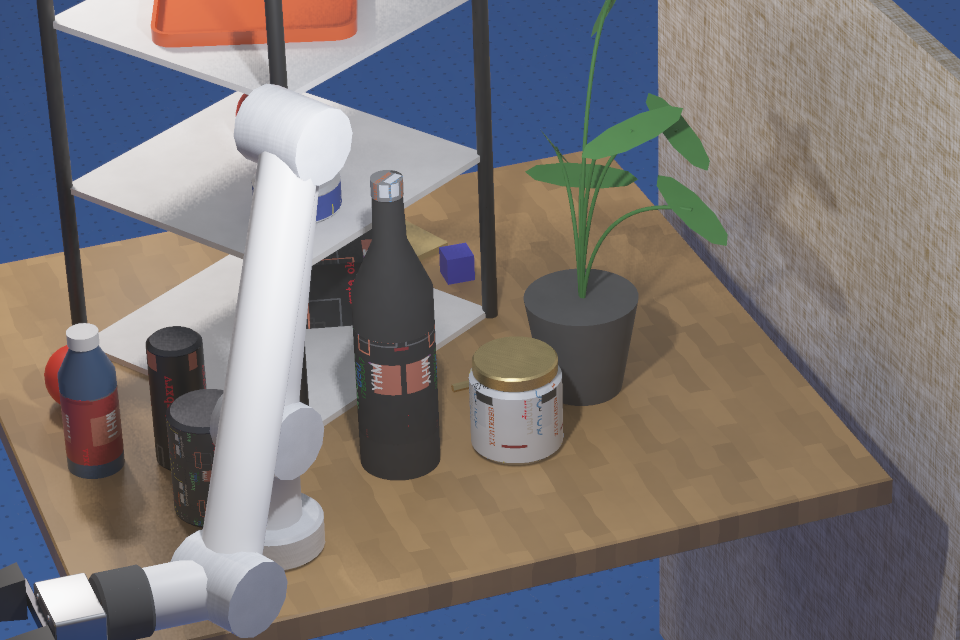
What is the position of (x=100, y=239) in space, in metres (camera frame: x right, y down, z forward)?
(-0.575, -0.122, 4.880)

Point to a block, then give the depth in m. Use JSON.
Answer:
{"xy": [457, 263], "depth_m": 3.322}

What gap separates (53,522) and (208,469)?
0.543ft

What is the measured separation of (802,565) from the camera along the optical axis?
345.8 centimetres

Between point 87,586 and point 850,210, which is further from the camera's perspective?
point 850,210

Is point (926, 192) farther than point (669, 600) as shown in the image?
No

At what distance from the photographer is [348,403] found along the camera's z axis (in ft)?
10.25

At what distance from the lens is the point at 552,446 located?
3034 mm

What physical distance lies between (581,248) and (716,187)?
44.5 cm

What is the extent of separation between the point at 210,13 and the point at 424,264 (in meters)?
0.44

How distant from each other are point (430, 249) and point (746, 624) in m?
0.62

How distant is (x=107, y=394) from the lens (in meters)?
3.00

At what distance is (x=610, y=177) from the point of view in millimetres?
3102

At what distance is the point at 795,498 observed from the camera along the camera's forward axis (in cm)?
297.1

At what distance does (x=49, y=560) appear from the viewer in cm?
414.5

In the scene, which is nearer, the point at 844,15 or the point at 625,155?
the point at 844,15

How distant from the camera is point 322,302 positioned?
323.5cm

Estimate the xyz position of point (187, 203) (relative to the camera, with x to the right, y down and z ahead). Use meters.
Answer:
(-0.283, -0.113, 3.110)
